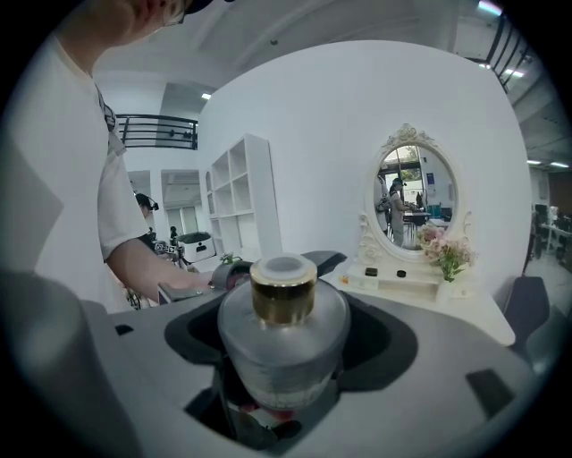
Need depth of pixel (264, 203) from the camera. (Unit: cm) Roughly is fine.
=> 106 cm.
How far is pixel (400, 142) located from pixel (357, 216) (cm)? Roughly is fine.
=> 46 cm.
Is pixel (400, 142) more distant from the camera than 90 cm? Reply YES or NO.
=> NO.
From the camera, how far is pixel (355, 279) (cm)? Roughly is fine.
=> 66 cm.
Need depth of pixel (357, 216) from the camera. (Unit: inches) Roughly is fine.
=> 29 in.
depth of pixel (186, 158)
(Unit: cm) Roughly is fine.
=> 220 cm.
